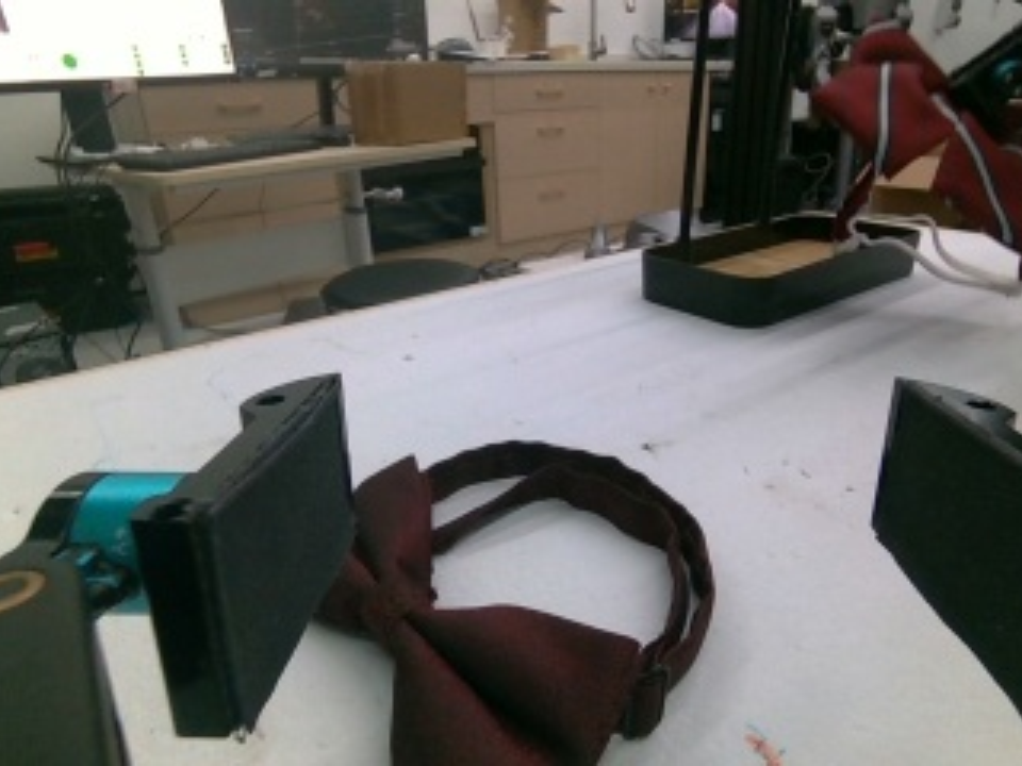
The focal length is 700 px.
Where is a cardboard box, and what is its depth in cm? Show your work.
Location: (407, 94)
Edge pixels: (352, 103), (464, 103)
Span in pixels = 464 - 352 = 112 px
Physical span ~ 26.5 cm
Distance = focal length * physical span / span in pixels = 700 * 26.5 / 112 = 165.6 cm
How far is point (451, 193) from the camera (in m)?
2.869
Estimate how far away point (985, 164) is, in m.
0.350
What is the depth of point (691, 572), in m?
0.197
